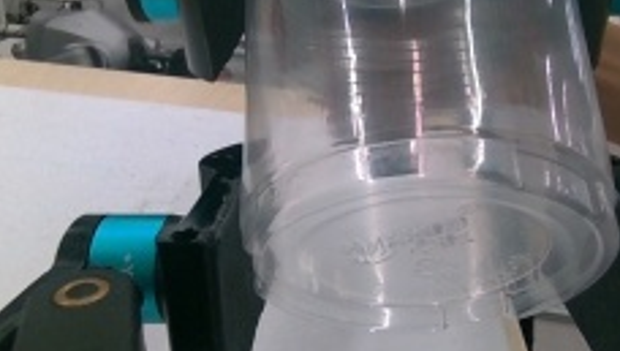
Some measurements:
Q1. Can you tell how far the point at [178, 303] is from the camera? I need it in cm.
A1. around 8.5 centimeters

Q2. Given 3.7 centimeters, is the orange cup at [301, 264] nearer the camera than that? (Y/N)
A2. not in view

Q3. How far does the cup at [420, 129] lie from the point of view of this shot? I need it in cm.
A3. around 8.0 centimeters

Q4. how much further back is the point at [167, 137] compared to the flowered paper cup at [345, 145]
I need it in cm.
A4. not in this picture

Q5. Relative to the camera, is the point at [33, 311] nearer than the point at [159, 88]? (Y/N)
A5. Y

